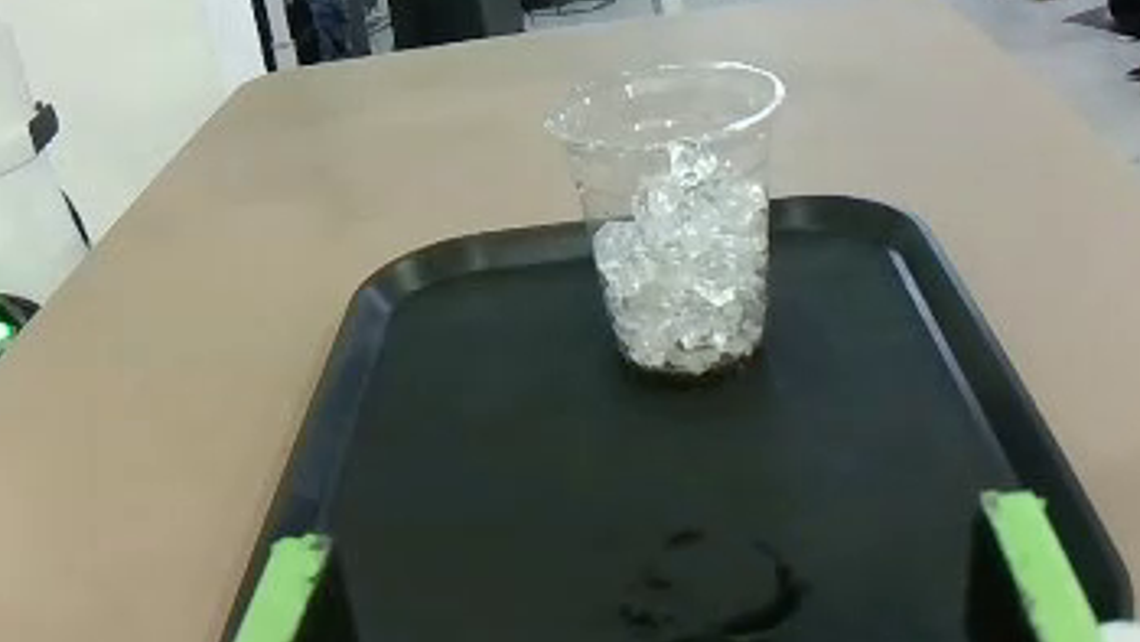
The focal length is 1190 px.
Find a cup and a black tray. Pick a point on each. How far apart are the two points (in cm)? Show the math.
Cup: at (666, 141), depth: about 40.7 cm
Black tray: at (535, 506), depth: about 38.1 cm
Difference across the image: about 12.9 cm
Depth difference = 40.7 - 38.1 = 2.6 cm
Total distance = sqrt(difference across the image^2 + depth difference^2) = sqrt(12.9^2 + 2.6^2) = 13.2 cm
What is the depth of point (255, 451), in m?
0.442
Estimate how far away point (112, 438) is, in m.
0.464
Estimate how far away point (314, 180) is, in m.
0.729
